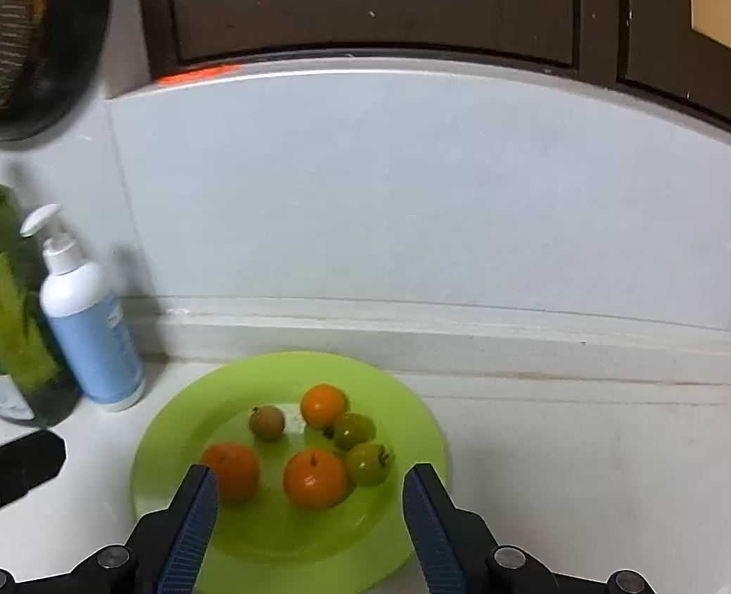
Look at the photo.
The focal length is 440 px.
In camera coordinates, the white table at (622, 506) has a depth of 0.261 meters.
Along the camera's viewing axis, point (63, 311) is 0.265 meters out.
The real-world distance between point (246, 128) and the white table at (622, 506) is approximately 0.394 meters.
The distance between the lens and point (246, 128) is 0.289 meters.
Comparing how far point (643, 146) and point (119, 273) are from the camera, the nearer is point (643, 146).
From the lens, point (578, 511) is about 0.261 meters away.
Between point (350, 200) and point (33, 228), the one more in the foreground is point (33, 228).
